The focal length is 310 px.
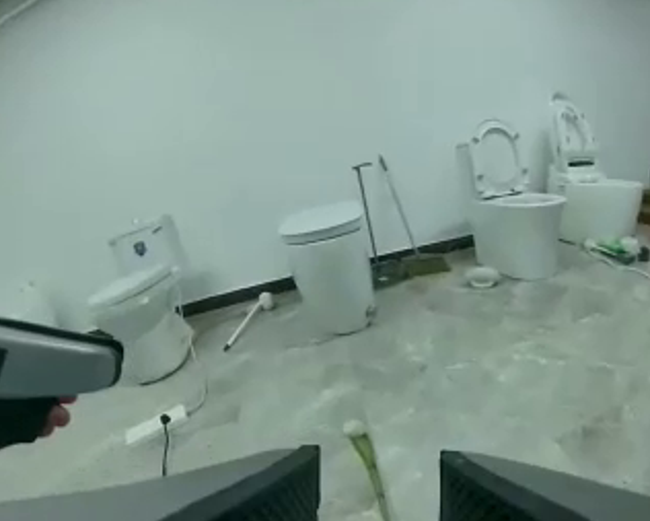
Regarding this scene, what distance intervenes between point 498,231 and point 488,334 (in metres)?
0.758

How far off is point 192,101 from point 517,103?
2.147 m

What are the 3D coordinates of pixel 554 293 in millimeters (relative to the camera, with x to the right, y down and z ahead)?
(840, 102, 952)

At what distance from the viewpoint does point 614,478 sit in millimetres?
293

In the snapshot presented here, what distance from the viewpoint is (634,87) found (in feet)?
6.124

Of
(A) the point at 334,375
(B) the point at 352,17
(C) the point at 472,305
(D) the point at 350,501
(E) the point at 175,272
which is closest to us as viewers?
(D) the point at 350,501

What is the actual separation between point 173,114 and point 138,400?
62.51 inches

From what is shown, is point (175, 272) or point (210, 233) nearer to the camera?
point (175, 272)

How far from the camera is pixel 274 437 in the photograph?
2.308 feet

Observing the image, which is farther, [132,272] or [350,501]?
[132,272]

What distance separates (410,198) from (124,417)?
1.907 metres

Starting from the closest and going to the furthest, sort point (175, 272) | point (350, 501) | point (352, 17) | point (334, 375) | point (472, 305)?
point (350, 501) → point (334, 375) → point (472, 305) → point (175, 272) → point (352, 17)

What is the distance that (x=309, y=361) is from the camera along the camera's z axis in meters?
1.045

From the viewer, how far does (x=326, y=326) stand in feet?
4.246

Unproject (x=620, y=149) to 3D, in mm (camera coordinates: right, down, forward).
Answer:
(2508, -1087, 1966)

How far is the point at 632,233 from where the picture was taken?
1340 mm

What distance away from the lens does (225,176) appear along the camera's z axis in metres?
1.882

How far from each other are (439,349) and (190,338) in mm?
1289

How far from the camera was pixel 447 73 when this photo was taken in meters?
1.832

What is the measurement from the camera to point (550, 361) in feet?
2.071

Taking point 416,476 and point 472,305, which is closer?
point 416,476

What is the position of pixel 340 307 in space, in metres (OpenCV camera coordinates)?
(0.059, 0.189, 1.235)

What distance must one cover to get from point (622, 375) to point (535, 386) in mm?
213
